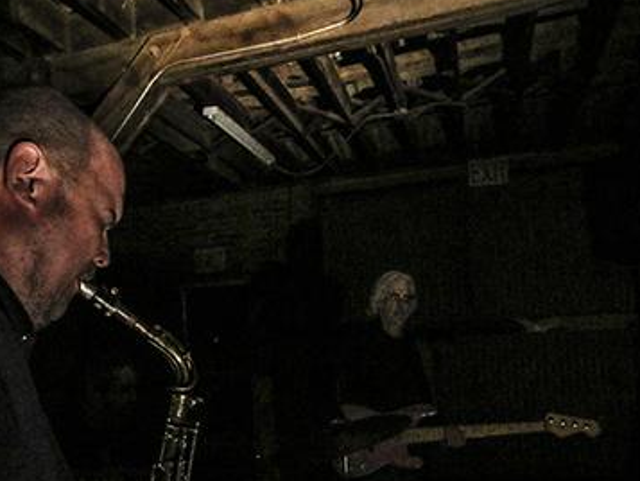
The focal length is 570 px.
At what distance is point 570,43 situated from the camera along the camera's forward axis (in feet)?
18.5

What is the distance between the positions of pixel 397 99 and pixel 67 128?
478 cm

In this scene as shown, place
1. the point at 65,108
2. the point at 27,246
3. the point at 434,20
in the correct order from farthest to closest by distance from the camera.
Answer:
1. the point at 434,20
2. the point at 65,108
3. the point at 27,246

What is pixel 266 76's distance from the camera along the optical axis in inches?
216

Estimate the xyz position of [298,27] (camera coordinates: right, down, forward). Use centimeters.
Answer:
(-16, -143, 403)

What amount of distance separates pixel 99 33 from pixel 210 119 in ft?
5.24

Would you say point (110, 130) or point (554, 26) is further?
point (554, 26)

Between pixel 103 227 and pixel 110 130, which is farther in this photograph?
pixel 110 130

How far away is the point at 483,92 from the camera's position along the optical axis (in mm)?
6508

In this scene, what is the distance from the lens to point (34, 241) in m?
1.53

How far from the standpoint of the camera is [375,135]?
305 inches

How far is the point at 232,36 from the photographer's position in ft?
13.6

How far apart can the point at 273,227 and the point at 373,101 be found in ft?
10.2

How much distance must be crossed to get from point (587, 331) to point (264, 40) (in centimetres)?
617

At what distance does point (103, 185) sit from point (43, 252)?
33 cm

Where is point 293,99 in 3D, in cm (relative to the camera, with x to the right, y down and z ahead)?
(-30, -145, 616)

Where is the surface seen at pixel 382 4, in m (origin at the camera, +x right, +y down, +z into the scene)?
(0.40, -1.53, 3.93)

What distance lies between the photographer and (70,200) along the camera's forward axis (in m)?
1.67

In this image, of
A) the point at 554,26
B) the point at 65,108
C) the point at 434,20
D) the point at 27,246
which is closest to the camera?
the point at 27,246

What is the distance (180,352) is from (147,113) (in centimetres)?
189

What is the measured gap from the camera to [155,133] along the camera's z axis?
6665mm

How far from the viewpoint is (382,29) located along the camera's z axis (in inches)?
154

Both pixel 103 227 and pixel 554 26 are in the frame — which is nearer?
pixel 103 227
